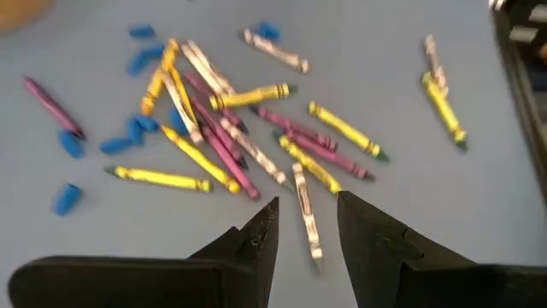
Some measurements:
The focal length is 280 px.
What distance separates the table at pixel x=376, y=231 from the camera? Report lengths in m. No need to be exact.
0.07 metres, roughly.
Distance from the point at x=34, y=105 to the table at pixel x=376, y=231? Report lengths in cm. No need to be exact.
It's about 32 centimetres.
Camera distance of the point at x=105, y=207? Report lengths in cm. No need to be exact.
22 centimetres or so.
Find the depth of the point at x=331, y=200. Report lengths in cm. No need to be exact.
Depth: 24 centimetres.
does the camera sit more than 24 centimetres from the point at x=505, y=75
yes
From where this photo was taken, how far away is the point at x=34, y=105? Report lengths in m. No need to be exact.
Close to 0.26 metres.
